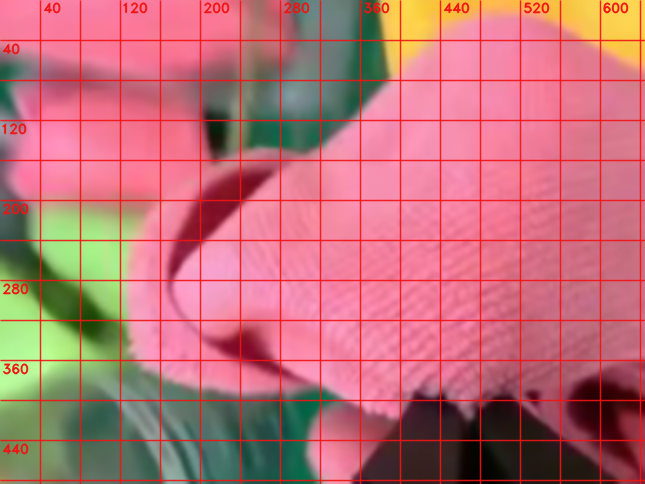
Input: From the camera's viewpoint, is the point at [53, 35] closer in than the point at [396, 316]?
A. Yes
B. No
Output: B
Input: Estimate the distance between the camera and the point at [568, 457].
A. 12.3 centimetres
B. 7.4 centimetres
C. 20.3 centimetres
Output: B
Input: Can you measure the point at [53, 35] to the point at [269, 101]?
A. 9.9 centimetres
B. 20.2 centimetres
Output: A
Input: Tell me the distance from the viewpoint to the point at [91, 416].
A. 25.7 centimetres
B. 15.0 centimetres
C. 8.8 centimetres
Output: A
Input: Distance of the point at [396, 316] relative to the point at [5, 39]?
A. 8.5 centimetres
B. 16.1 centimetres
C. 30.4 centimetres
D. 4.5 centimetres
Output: C
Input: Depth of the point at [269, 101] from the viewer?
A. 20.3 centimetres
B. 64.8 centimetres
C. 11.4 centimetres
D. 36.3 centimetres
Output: D
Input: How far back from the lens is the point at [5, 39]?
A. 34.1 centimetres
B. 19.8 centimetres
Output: A
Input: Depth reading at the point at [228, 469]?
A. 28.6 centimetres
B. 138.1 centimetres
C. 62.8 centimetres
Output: A
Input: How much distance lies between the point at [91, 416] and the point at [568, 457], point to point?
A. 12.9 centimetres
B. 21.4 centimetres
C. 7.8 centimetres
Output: B
